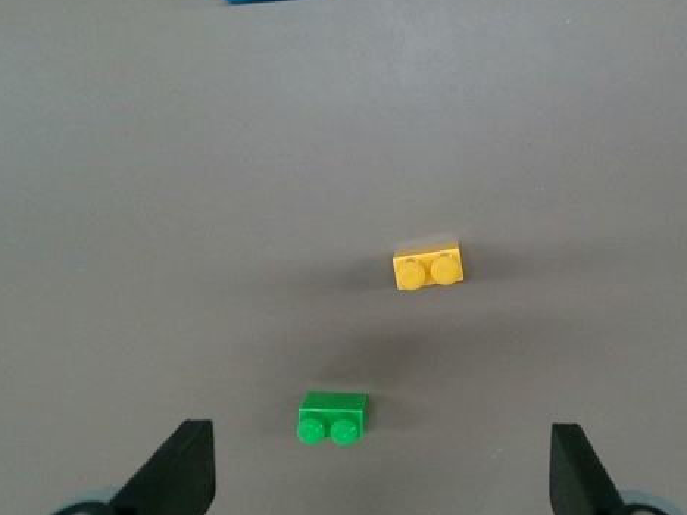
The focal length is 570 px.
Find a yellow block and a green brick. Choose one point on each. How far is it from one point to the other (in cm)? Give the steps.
Yellow block: pixel (421, 268), depth ≈ 51.4 cm
Green brick: pixel (336, 415), depth ≈ 54.8 cm
Difference in the image plane ≈ 16.6 cm
Depth difference = 54.8 - 51.4 = 3.4 cm
Straight-line distance = sqrt(difference in the image plane^2 + depth difference^2) = sqrt(16.6^2 + 3.4^2) = 16.9 cm
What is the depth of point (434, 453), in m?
0.594
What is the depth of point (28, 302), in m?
0.573
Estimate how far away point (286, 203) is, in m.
0.556
